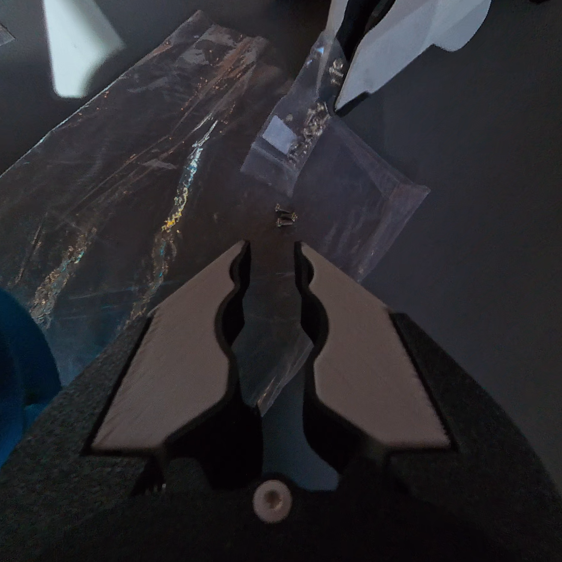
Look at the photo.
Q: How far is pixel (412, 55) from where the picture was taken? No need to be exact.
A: ~13 centimetres.
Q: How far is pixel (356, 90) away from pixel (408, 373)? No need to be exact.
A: ~12 centimetres.
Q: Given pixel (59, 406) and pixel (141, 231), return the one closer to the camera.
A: Pixel (59, 406).
